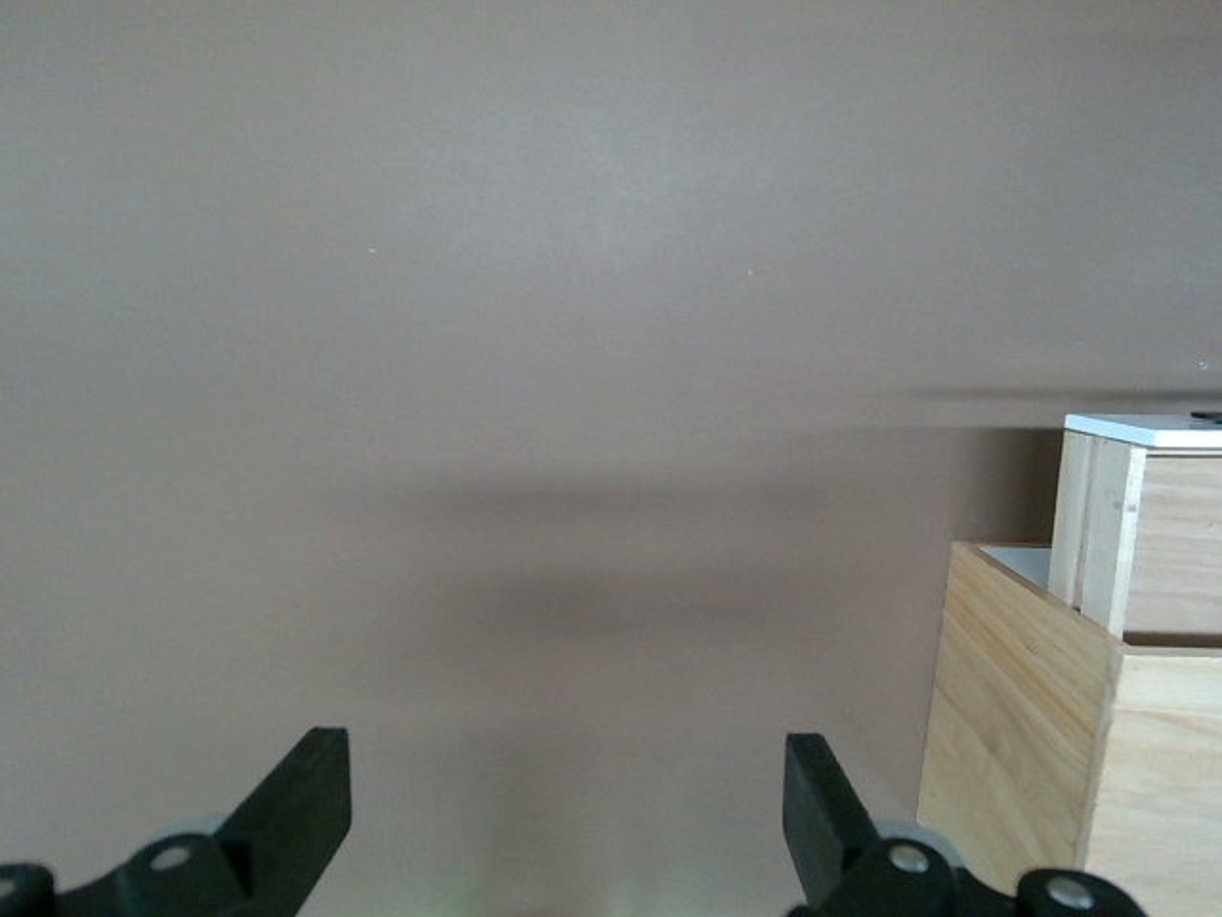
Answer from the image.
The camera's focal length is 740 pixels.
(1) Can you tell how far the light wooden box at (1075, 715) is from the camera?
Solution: 42.0 centimeters.
